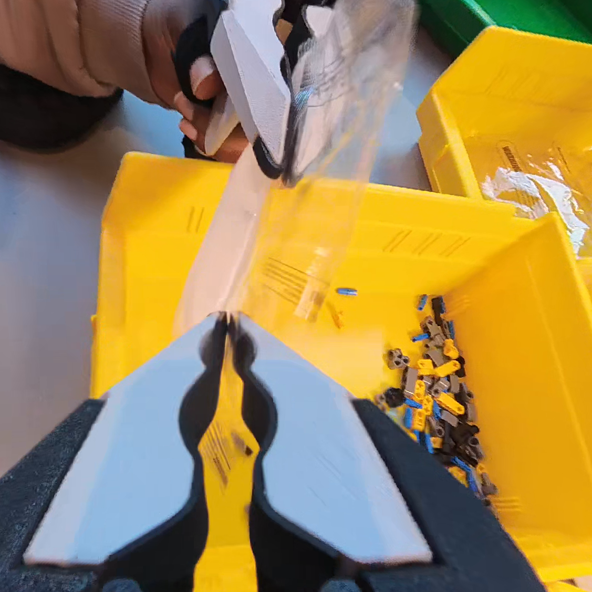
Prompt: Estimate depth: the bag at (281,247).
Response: Roughly 15.0cm from the viewpoint.

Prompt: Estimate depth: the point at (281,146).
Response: Roughly 15.9cm from the viewpoint.

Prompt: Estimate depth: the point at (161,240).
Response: Roughly 26.7cm from the viewpoint.

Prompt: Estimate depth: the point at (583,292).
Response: Roughly 29.4cm from the viewpoint.

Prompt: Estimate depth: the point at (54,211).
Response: Roughly 29.5cm from the viewpoint.

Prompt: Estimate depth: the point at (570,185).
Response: Roughly 47.7cm from the viewpoint.

